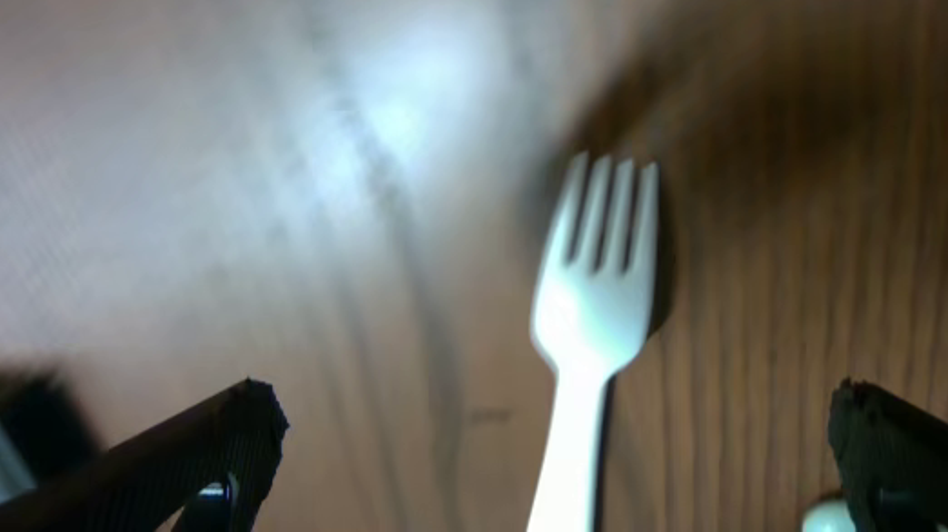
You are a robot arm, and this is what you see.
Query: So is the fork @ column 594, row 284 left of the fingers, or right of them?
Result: right
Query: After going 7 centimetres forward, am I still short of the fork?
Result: no
